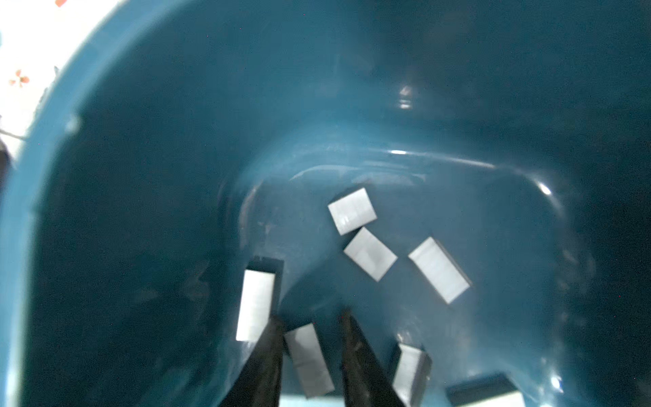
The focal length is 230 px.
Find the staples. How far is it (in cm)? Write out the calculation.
Location: (308, 360)
Opposite edges: (293, 367), (323, 357)
Span in the image = sqrt((323 - 293)^2 + (367 - 357)^2) = 32 px
True span ≈ 1.4 cm
Distance = focal length * true span / span in the image = 230 * 1.4 / 32 = 10.1 cm
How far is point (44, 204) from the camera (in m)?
0.034
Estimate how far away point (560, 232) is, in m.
0.088
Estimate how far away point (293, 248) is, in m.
0.095
